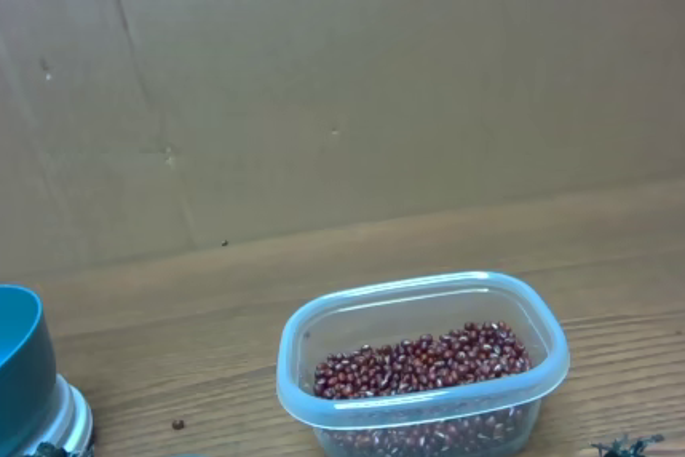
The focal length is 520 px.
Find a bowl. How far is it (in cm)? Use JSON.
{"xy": [379, 432], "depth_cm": 26.7}
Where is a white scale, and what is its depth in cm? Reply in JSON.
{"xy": [67, 425], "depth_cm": 34.3}
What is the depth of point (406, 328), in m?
0.357
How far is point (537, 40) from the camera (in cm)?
53.2
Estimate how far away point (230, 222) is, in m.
0.628
